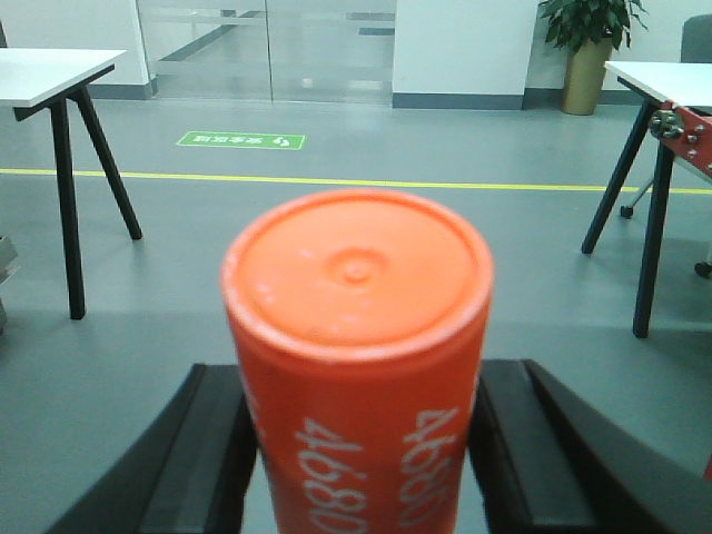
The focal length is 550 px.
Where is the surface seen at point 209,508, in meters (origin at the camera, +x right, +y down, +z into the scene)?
(-0.020, 0.035, 0.075)

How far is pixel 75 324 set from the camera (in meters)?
1.782

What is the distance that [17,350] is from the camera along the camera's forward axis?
166.6 cm

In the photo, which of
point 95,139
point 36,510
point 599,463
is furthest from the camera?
point 95,139

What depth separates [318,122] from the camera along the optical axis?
370.8 centimetres

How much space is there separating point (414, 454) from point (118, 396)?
1610 mm

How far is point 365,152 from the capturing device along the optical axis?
10.605 ft

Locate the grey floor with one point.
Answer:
(189, 245)

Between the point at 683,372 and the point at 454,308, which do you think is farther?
the point at 683,372

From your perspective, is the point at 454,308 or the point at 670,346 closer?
the point at 454,308

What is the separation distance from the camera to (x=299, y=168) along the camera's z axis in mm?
2987

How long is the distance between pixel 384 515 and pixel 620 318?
198.6cm

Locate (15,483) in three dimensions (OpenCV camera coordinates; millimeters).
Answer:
(-776, 536, 1260)

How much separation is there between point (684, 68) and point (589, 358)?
1.130 meters

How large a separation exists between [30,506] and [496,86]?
3661mm

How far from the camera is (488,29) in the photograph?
148.36 inches

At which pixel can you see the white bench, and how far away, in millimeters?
[57,68], 1799 millimeters

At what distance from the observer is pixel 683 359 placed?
1.683 meters

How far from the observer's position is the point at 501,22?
3.748m
